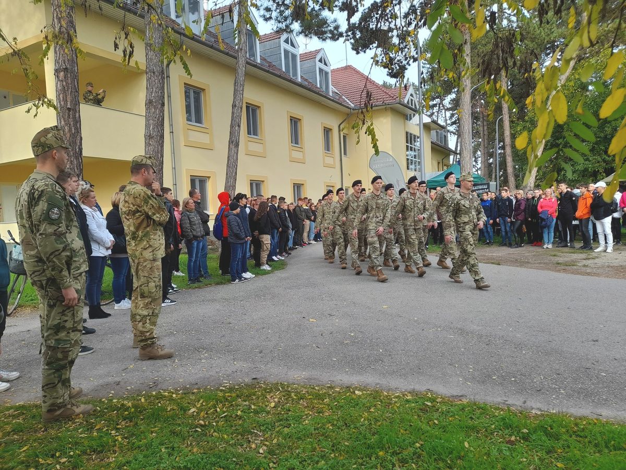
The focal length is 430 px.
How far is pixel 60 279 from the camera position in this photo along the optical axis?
3.55 m

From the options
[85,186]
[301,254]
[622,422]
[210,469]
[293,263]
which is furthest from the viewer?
[301,254]

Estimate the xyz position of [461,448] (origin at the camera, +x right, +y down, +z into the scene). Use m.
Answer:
(1.01, 1.45, 2.94)

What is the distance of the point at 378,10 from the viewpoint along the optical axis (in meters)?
5.00

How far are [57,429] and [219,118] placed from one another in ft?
55.3

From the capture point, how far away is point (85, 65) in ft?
50.9

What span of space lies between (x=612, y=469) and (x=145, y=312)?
4479 mm

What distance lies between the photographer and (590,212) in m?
14.0

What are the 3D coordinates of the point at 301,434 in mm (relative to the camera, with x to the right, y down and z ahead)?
(-83, 1483, 3213)

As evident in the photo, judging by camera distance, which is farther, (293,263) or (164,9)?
(164,9)

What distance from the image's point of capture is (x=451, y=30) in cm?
197

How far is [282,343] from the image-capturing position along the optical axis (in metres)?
5.62

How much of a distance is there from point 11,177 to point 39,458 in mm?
17132

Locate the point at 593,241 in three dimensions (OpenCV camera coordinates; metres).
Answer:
(10.79, 0.23, 16.62)

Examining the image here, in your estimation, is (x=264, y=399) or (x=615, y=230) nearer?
(x=264, y=399)

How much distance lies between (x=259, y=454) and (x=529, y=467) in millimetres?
1776

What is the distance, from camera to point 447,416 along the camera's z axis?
3430 millimetres

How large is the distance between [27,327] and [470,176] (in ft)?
29.0

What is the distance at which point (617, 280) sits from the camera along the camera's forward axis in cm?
916

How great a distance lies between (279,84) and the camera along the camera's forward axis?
2245 centimetres

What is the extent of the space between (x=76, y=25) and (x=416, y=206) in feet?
38.0

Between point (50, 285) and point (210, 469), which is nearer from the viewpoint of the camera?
point (210, 469)

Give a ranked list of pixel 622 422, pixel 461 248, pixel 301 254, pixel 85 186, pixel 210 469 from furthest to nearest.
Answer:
1. pixel 301 254
2. pixel 461 248
3. pixel 85 186
4. pixel 622 422
5. pixel 210 469
